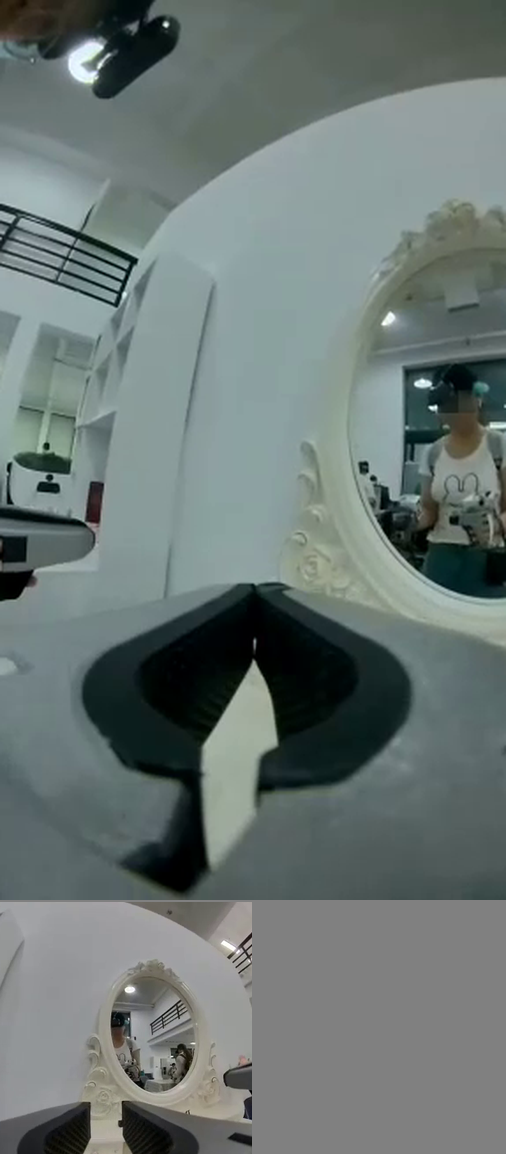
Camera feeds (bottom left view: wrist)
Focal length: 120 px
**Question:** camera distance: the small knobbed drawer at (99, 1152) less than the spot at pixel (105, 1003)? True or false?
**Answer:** true

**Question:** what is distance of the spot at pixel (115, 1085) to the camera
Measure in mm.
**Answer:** 437 mm

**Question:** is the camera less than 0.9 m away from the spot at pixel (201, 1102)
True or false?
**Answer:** true

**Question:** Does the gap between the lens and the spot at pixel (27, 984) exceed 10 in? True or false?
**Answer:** true

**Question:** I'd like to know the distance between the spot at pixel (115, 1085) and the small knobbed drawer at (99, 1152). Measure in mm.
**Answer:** 238 mm

